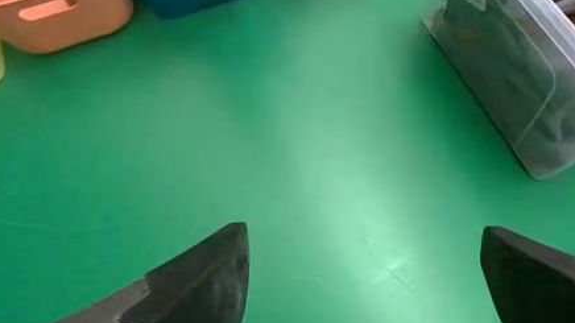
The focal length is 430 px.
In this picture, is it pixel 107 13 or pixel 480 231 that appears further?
pixel 107 13

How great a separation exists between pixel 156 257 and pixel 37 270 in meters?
0.094

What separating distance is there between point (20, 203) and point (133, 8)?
21.6 centimetres

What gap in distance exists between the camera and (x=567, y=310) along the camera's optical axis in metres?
0.070

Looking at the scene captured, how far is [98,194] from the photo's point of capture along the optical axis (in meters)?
0.382

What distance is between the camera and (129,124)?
40.8 centimetres

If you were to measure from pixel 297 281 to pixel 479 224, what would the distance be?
0.159 meters

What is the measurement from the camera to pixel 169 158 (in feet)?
1.284

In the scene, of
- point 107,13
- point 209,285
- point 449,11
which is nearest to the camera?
point 209,285

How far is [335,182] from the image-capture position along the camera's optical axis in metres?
0.370

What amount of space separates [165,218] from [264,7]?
0.786 ft

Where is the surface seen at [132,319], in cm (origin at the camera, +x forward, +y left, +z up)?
(6.2, 2.2, -2.2)

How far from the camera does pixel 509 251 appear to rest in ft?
0.292

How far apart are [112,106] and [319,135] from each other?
19.6 cm

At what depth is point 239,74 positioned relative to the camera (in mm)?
423

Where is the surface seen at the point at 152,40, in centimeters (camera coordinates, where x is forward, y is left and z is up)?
(44.7, 13.5, 12.2)

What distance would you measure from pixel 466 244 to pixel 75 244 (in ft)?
1.052

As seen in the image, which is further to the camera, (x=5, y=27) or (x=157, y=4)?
(x=157, y=4)

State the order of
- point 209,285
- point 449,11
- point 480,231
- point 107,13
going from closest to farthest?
point 209,285 → point 480,231 → point 449,11 → point 107,13

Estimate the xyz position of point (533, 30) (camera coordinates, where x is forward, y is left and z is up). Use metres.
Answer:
(0.279, -0.169, 0.090)

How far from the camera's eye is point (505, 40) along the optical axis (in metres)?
0.313

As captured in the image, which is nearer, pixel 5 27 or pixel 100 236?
pixel 100 236

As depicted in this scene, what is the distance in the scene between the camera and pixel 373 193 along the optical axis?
1.193ft
